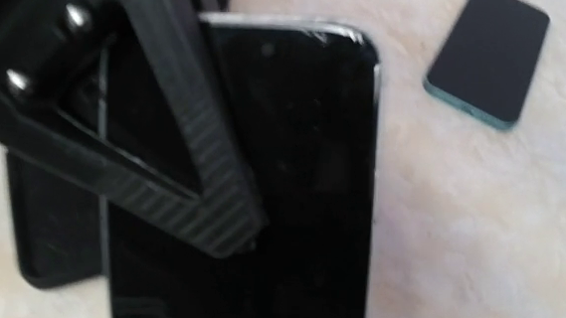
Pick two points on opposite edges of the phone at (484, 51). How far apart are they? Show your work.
Actual span: about 6.8 cm
Endpoints: (450, 34), (532, 76)
Span in the image = sqrt((532 - 450)^2 + (76 - 34)^2) = 92 px
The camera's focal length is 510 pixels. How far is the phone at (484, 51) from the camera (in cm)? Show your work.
Distance = focal length * actual span / span in the image = 510 * 6.8 / 92 = 37.7 cm
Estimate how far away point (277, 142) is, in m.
0.117
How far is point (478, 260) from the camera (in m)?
0.264
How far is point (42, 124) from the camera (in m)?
0.109
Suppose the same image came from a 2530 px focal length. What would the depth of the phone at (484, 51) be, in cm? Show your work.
Distance = focal length * actual span / span in the image = 2530 * 6.8 / 92 = 187.0 cm
